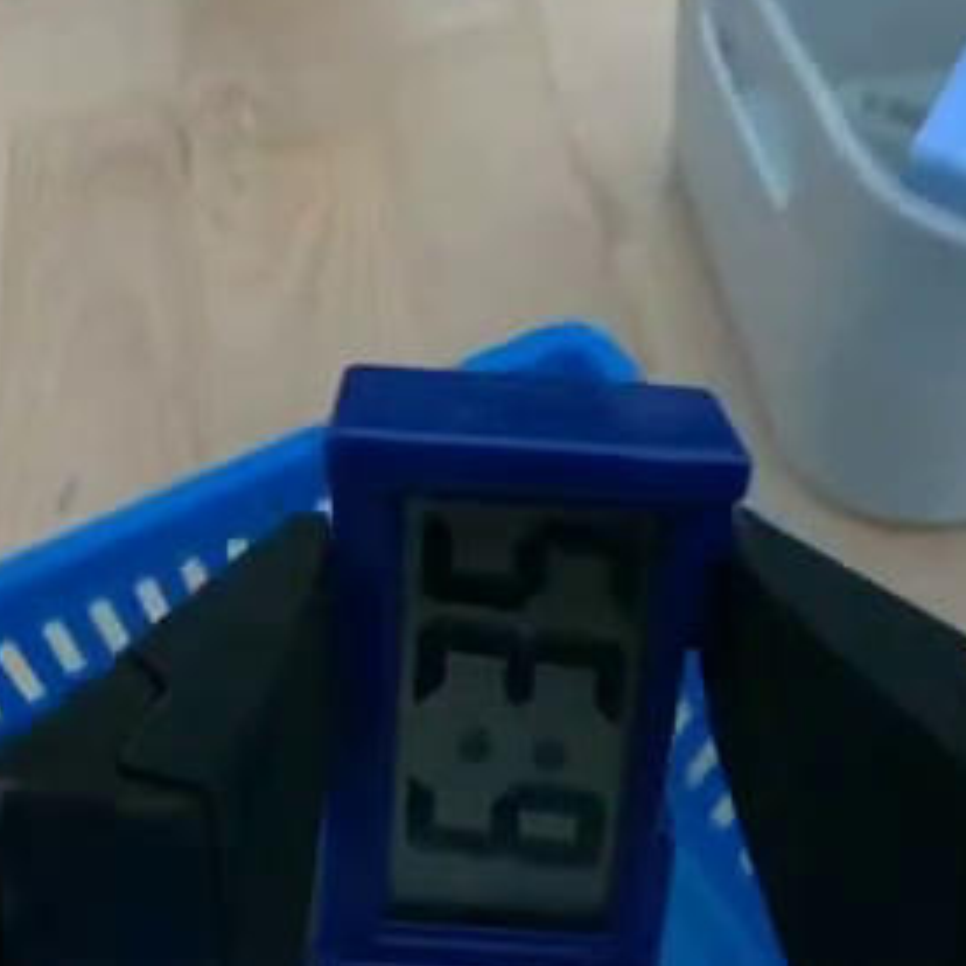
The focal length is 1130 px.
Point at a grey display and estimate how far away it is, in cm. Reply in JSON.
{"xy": [523, 572], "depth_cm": 9.4}
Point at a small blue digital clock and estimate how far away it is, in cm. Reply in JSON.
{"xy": [540, 491], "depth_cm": 9.2}
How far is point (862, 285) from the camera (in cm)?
16.8
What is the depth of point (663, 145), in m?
0.281
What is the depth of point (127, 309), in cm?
25.8
